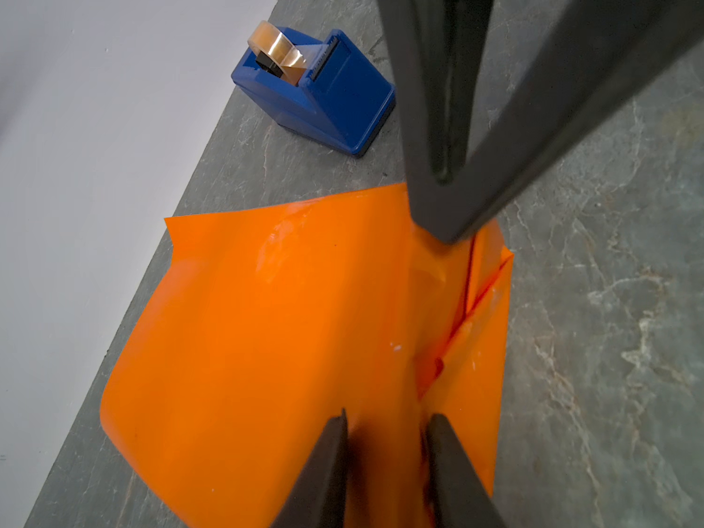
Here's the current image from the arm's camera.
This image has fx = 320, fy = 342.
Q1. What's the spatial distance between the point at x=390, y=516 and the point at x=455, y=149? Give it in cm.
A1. 8.5 cm

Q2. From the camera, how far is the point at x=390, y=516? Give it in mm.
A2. 79 mm

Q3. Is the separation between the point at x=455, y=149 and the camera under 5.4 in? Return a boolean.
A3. true

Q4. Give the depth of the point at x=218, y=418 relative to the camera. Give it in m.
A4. 0.139 m

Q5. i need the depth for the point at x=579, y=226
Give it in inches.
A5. 5.7 in

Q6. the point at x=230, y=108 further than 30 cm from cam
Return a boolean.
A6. true

